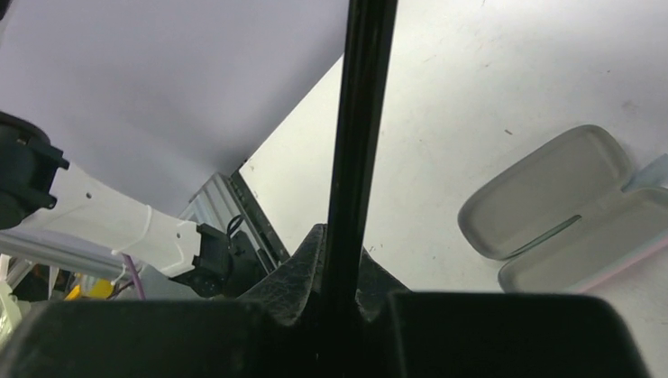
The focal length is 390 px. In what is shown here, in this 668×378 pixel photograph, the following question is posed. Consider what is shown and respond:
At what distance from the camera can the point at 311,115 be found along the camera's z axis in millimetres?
753

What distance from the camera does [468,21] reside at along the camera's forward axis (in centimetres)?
62.4

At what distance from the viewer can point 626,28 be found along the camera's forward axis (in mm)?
470

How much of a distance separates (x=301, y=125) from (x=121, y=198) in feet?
1.25

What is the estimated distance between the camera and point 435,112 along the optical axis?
58.4 centimetres

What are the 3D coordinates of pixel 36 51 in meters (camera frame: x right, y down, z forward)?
(-0.438, -0.202, 0.573)

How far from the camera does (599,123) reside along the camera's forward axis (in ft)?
1.45

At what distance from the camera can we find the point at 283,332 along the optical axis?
0.04 meters

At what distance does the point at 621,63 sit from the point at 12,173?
65.5 centimetres

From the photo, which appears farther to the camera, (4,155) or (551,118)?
(551,118)

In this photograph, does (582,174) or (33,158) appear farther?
(582,174)

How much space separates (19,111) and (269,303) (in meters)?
0.73

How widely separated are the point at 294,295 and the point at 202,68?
2.328 feet

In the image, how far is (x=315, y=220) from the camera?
63.1cm

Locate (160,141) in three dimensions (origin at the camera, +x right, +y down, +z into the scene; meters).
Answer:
(-0.329, -0.091, 0.747)

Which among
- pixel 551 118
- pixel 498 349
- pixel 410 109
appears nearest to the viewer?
pixel 498 349

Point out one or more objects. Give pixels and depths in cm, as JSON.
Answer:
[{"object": "shaft", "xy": [357, 132], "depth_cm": 7.4}]

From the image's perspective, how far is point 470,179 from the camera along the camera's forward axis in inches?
19.92
